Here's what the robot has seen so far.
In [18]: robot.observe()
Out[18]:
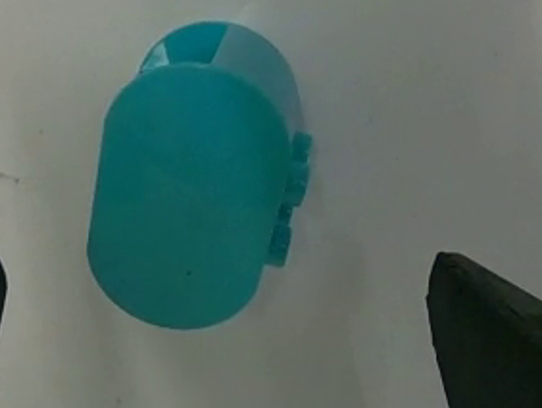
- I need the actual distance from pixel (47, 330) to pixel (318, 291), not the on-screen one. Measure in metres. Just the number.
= 0.078
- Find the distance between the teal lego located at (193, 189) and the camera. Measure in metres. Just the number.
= 0.149
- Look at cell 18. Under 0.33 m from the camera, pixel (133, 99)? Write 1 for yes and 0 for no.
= 1
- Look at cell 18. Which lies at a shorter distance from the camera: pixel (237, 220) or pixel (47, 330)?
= pixel (237, 220)
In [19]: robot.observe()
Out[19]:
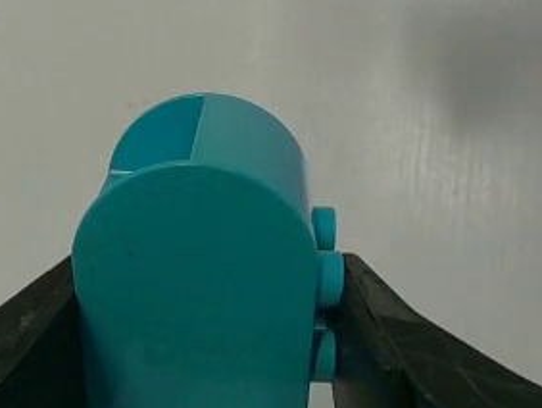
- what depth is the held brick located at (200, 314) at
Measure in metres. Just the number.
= 0.116
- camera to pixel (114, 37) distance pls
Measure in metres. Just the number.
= 0.387
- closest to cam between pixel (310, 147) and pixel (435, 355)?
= pixel (435, 355)
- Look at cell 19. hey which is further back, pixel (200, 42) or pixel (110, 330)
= pixel (200, 42)
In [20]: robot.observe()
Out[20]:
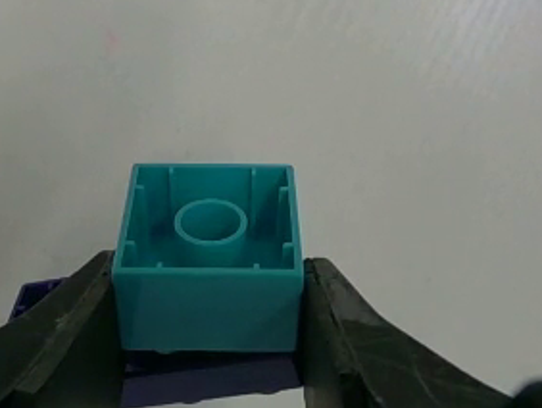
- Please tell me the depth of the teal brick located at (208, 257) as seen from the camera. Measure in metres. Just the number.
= 0.131
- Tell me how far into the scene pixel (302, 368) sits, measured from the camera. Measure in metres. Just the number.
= 0.129
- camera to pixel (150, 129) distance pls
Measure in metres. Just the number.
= 0.238
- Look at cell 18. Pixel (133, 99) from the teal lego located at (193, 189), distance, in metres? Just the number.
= 0.021
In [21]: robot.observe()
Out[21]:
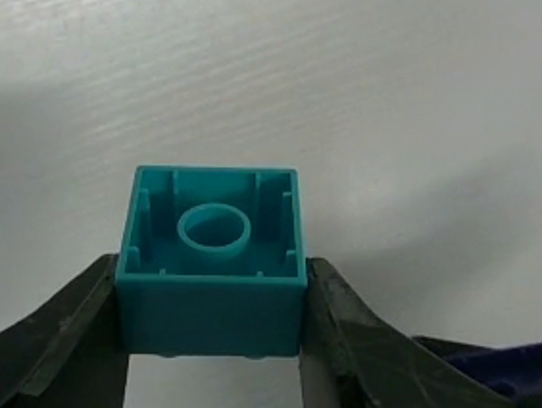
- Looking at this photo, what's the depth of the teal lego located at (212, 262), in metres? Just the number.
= 0.131
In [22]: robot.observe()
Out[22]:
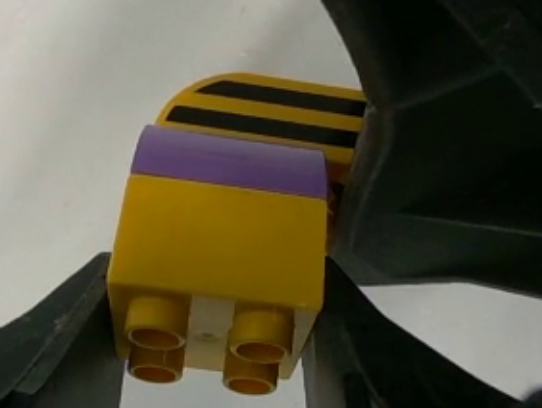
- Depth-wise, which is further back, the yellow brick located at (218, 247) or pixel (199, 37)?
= pixel (199, 37)
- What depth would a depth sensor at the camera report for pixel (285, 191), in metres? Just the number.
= 0.116
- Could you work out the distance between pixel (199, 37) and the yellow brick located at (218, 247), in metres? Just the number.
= 0.169
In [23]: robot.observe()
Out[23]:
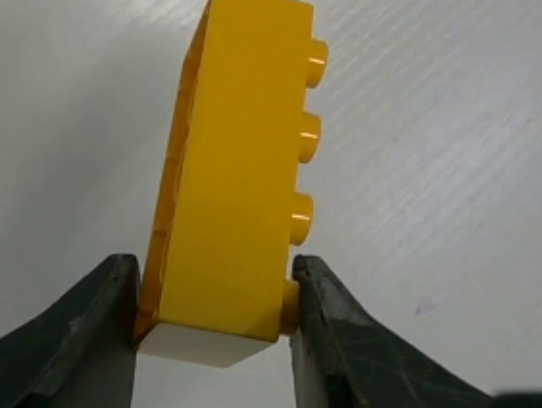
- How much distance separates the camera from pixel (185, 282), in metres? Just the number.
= 0.114
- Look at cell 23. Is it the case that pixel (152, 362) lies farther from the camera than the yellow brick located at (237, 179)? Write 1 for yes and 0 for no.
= 1
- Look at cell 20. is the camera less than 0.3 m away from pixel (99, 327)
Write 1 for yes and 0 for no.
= 1
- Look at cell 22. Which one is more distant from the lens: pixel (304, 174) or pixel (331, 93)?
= pixel (331, 93)
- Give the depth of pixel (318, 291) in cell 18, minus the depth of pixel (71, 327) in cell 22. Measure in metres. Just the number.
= 0.094
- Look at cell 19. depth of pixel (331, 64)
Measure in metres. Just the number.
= 0.360
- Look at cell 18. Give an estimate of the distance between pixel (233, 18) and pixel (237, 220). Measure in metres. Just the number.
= 0.046
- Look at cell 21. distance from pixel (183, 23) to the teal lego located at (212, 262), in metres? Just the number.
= 0.133
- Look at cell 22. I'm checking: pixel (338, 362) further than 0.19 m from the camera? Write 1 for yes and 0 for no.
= 0
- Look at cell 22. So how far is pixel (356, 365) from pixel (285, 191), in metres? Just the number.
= 0.034
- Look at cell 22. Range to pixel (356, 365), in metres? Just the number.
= 0.090
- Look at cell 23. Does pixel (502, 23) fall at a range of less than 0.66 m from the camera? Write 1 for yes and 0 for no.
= 1
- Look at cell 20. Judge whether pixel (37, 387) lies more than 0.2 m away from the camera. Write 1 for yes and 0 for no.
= 0
